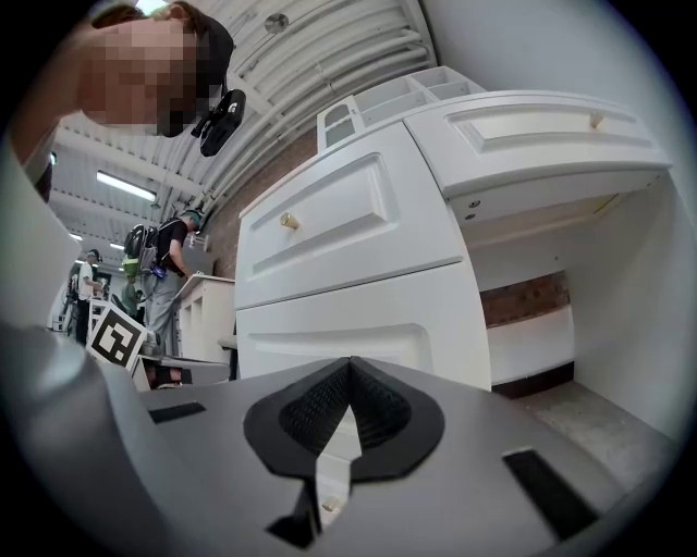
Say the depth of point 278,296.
It's 22.9 centimeters away.
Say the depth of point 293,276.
It's 21.9 centimeters away.
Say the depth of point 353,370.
It's 9.5 centimeters away.
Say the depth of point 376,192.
It's 17.9 centimeters away.
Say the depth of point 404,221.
It's 15.5 centimeters away.
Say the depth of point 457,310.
It's 12.2 centimeters away.
